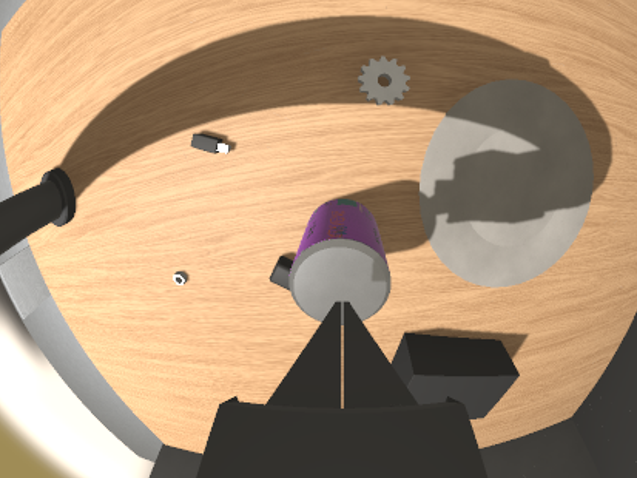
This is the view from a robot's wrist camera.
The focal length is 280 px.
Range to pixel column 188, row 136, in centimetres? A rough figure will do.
Approximately 27 centimetres
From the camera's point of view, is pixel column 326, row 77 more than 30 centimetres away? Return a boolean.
False
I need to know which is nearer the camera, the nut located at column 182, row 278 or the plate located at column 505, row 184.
The plate
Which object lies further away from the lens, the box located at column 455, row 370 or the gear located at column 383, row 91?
The box
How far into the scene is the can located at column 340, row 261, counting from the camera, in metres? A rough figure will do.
Approximately 0.19 metres
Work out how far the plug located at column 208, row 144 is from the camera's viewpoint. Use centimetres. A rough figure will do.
Approximately 26 centimetres
